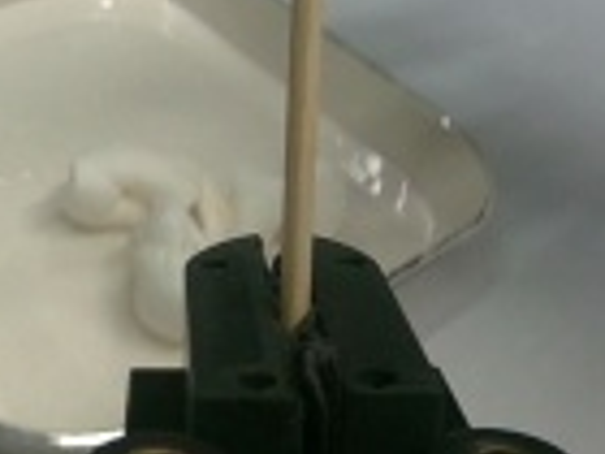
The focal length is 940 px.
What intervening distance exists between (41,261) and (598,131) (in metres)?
0.182

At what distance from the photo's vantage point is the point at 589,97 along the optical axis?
316 mm

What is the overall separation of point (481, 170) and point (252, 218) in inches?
2.36

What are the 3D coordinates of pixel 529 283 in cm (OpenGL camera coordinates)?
(5.5, -1.4, -24.2)

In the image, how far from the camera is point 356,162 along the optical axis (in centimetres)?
25.6

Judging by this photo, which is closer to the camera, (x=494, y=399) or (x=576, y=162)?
(x=494, y=399)

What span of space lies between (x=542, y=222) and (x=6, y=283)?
143 mm

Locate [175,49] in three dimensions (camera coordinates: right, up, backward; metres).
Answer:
(-0.038, 0.051, -0.273)

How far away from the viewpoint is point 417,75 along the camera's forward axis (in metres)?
0.300

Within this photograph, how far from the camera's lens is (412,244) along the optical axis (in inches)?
9.35

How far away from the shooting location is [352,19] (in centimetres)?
31.5

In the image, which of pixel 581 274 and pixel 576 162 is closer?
pixel 581 274

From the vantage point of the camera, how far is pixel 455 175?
0.244m

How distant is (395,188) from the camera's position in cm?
25.1

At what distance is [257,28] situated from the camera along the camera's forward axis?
27.4 centimetres

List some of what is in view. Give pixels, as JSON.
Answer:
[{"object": "upright thin wooden skewer", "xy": [308, 28]}]

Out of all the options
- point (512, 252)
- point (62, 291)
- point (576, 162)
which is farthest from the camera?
point (576, 162)

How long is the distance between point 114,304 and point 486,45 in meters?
0.178
